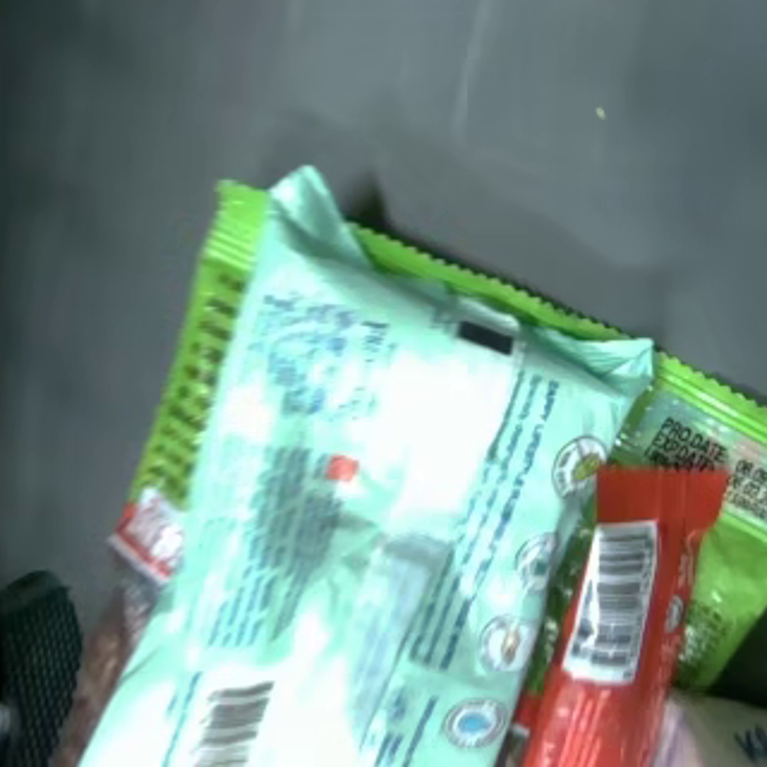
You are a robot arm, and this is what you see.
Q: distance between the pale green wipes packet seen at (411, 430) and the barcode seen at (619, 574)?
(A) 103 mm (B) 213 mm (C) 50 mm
C

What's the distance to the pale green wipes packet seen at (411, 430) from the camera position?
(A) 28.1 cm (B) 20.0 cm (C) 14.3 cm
C

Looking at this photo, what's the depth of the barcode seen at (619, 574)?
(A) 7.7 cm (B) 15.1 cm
B

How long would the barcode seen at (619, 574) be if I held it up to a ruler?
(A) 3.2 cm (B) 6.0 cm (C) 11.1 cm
A

